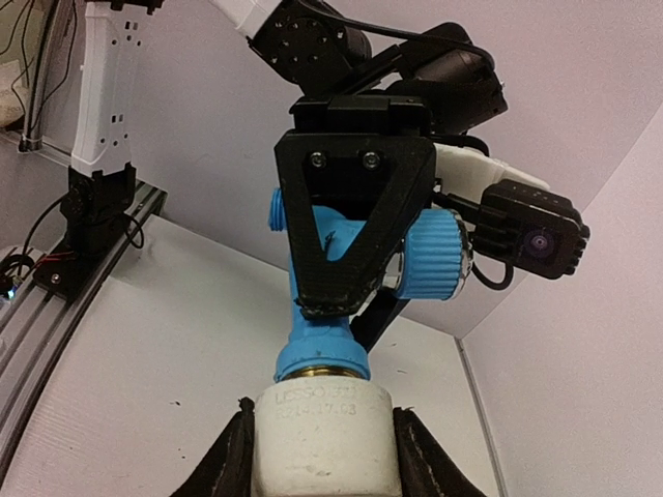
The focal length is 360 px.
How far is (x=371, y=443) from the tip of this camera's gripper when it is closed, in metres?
0.03

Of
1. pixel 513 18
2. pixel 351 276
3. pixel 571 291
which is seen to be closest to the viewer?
pixel 351 276

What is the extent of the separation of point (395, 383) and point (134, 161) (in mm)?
612

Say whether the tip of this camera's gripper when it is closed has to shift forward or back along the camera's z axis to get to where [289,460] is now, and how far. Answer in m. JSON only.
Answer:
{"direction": "back", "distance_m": 0.027}

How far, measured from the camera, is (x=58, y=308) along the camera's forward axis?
360mm

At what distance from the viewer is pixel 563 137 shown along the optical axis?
53.6 cm

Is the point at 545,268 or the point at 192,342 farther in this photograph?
the point at 192,342

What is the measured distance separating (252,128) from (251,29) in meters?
0.34

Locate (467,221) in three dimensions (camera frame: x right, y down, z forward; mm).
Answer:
(69, -14, 163)

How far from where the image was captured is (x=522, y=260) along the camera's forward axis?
150mm

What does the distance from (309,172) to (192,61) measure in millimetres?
474

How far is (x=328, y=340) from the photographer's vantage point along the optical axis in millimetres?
94

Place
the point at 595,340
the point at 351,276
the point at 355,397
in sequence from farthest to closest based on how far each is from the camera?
the point at 595,340, the point at 351,276, the point at 355,397

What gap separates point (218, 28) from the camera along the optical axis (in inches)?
17.80

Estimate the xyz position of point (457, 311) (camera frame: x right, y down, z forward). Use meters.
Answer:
(0.305, 0.142, 0.773)

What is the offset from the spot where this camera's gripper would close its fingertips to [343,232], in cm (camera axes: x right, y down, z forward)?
(0.5, -5.7, 3.2)

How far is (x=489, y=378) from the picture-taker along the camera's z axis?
2.279 feet

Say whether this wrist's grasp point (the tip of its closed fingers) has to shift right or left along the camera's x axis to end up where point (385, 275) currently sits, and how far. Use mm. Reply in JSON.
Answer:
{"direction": "right", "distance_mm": 21}

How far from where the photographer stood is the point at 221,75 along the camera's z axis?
0.49m

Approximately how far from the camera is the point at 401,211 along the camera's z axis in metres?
0.12

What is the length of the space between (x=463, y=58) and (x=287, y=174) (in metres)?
0.15

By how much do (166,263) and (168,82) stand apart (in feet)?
0.97

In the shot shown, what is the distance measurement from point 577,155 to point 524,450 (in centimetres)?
57.2

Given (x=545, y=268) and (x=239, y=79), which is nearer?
(x=545, y=268)

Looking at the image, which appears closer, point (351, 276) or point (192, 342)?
point (351, 276)

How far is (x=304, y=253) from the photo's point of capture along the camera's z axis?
0.11m

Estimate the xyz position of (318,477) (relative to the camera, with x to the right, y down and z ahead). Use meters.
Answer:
(-0.001, 0.047, 0.063)
